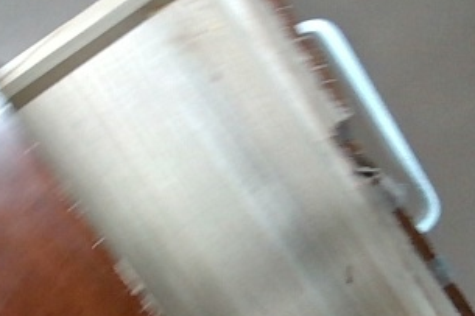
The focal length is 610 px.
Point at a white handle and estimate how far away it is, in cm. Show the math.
Pixel: (346, 66)
Edge pixels: (313, 20), (436, 224)
Apparent span = √((436 - 313)² + (224 - 20)²) = 238 px
Actual span ≈ 15.8 cm
Depth = focal length × actual span / apparent span = 610 × 15.8 / 238 = 40.5 cm
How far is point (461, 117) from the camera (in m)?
0.550
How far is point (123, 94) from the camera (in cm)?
41.5
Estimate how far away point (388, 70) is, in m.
0.540
